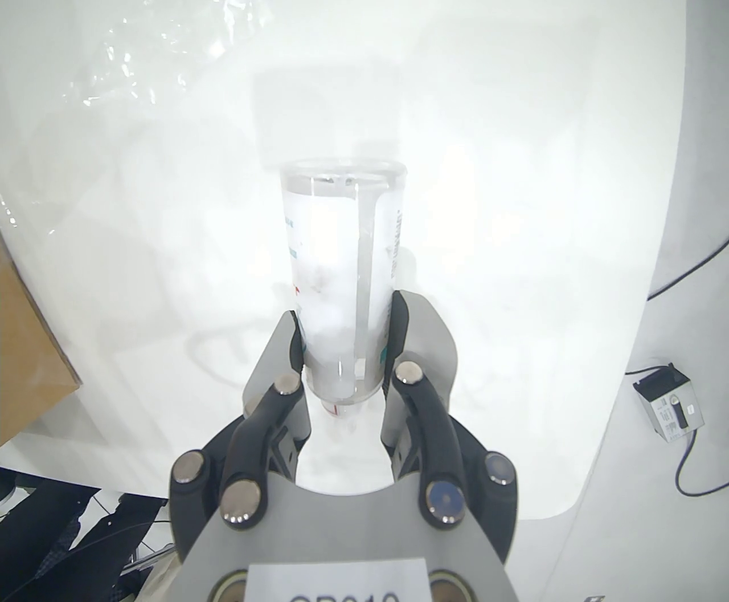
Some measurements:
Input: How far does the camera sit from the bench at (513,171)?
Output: Somewhere near 4.8 inches.
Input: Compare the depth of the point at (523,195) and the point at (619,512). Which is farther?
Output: The more distant is the point at (619,512).
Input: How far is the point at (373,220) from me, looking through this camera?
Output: Estimated at 3.1 inches.
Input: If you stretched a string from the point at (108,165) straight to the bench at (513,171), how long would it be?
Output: It comes to 8.5 inches.
